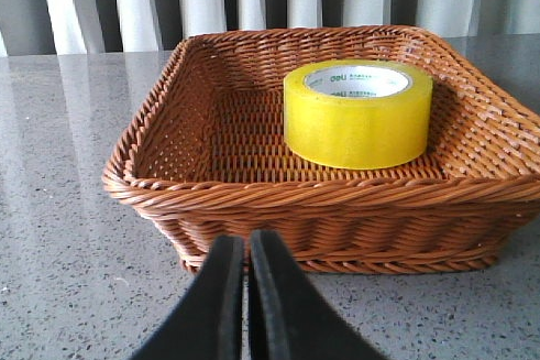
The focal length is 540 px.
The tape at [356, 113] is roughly 10.5cm across.
